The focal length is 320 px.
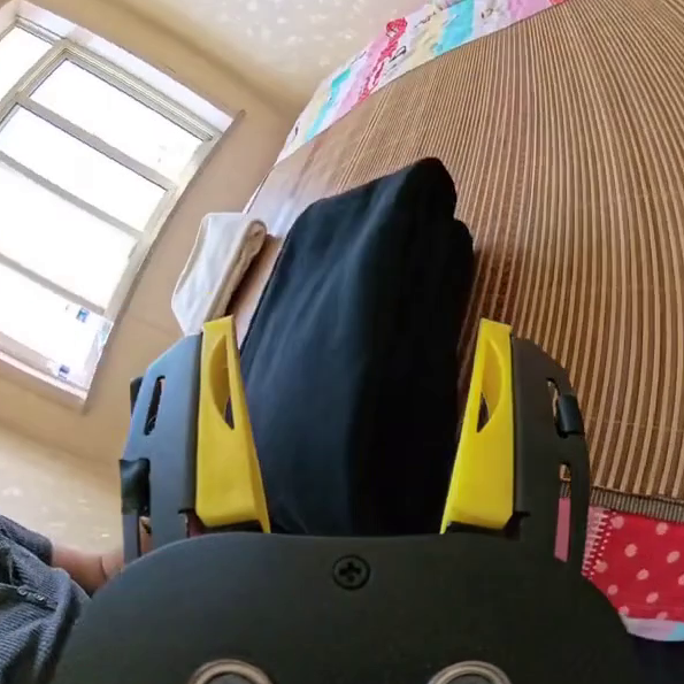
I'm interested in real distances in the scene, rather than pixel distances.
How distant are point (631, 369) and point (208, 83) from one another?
2429mm

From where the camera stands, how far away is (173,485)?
6.6cm

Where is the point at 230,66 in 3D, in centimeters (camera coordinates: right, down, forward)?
(-74.4, -176.7, 157.3)

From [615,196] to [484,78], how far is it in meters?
0.382

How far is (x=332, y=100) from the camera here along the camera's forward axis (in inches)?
42.51

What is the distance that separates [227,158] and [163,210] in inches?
19.49

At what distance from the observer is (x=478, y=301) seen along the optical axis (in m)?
0.267

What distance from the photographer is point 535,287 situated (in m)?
0.231

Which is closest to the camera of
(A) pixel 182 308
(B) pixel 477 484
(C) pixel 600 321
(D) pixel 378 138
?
(B) pixel 477 484

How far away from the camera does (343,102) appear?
943mm

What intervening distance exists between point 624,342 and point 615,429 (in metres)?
0.058

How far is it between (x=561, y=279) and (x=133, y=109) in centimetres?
248.4

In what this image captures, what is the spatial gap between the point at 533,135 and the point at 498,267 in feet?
0.610

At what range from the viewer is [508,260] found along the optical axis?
0.856ft

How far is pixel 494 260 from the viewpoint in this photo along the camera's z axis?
27.3cm

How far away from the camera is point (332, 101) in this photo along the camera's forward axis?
107.3cm

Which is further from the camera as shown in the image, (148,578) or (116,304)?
(116,304)

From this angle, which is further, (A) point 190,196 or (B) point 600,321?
(A) point 190,196

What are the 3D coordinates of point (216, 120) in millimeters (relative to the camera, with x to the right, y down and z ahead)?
(-825, -1416, 1718)

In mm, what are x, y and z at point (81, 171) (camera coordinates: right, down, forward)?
(-1558, -977, 1396)

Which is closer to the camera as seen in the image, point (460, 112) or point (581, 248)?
point (581, 248)

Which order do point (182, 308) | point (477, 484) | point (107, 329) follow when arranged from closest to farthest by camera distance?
point (477, 484) < point (182, 308) < point (107, 329)

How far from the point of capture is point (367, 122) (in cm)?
67.8
